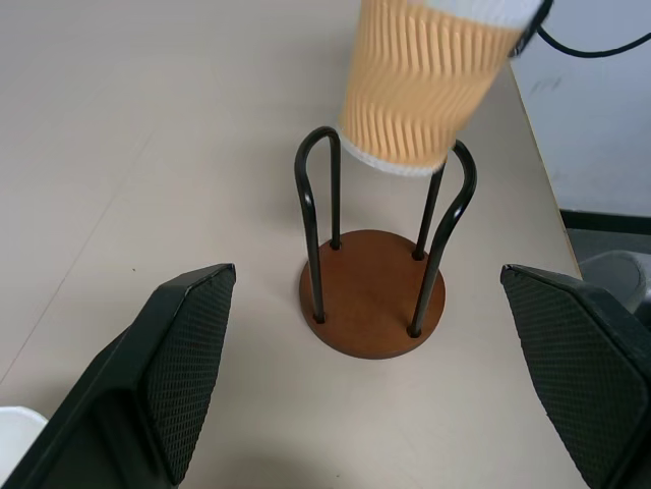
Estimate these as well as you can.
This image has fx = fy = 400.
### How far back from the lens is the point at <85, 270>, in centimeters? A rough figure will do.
32cm

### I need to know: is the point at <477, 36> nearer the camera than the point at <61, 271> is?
Yes

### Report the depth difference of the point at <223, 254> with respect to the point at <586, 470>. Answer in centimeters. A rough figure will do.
25cm

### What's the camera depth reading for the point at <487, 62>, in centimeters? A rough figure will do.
16cm

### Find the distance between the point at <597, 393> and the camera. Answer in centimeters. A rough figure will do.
7cm

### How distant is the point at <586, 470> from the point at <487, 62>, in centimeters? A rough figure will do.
14cm

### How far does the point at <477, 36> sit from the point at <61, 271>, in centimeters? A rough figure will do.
34cm

